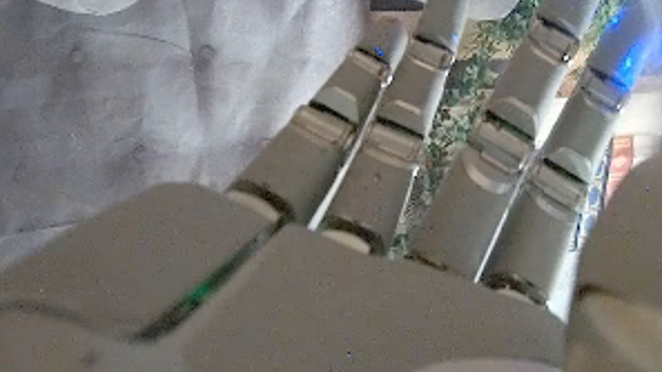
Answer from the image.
What is the depth value of the point at [304, 41]?
=> ~0.525 meters
What distance separates the point at [212, 161] from the camera?
=> ~0.552 meters
From where this photo was taken, how far away is the point at [440, 154]?
=> ~0.550 meters
Let me know the depth of the point at [150, 92].
=> ~0.524 meters
